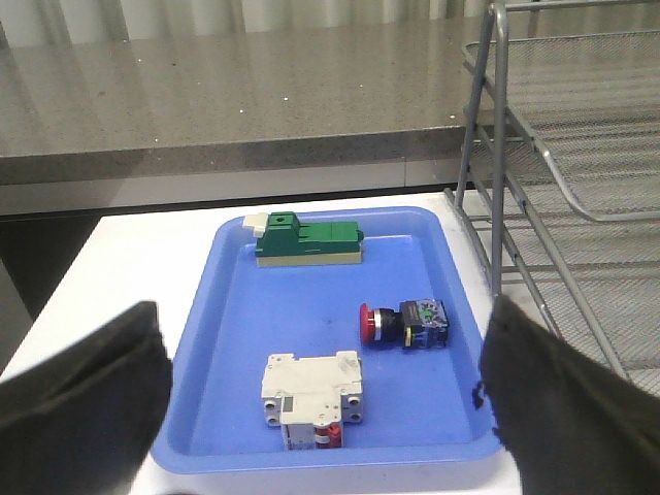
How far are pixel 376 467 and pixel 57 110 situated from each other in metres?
0.714

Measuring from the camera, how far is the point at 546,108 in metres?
0.509

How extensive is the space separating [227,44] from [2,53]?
0.518m

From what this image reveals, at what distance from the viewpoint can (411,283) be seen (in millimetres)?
534

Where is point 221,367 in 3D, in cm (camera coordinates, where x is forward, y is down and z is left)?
(45.2, 12.7, 9.8)

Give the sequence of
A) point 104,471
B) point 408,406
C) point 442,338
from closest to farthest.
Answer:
point 104,471 < point 408,406 < point 442,338

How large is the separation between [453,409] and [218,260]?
0.282 meters

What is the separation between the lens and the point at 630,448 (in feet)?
0.216

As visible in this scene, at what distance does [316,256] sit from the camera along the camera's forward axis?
0.563 meters

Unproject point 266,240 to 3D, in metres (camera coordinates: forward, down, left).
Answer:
(0.554, 0.018, 0.071)

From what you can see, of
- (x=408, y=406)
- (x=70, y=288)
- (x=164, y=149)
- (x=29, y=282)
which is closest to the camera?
(x=408, y=406)

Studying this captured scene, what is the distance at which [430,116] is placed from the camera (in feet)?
2.209

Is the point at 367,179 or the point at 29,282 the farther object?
the point at 29,282

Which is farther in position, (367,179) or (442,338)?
(367,179)

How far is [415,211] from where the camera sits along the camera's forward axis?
1.953ft

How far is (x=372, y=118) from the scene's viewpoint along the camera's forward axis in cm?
68.4

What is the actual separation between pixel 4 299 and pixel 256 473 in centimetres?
60.3

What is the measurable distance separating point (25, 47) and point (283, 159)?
86.0 cm

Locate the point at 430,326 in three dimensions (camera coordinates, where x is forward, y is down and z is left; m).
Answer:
(0.441, 0.089, -0.087)

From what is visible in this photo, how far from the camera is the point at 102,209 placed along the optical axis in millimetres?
699

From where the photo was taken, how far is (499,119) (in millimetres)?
429

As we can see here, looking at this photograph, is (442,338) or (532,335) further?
(442,338)

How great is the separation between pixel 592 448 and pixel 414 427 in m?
0.339
